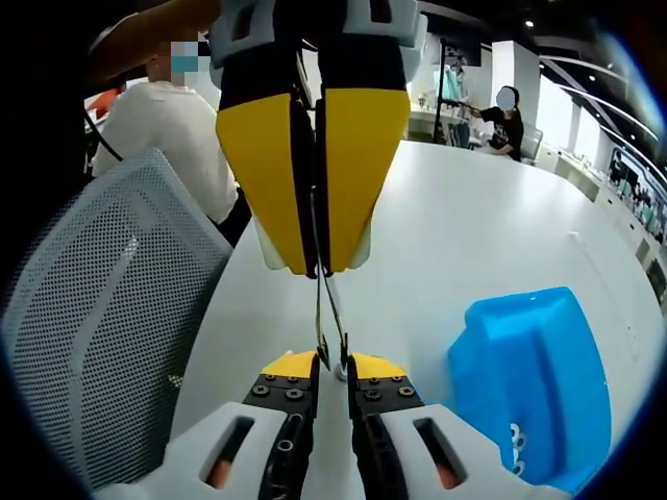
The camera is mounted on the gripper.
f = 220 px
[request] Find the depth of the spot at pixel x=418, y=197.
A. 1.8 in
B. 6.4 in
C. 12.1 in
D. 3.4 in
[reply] C.
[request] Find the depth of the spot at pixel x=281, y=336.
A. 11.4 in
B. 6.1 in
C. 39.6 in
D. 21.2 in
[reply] B.
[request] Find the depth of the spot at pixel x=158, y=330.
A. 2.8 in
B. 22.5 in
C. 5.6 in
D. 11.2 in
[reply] C.
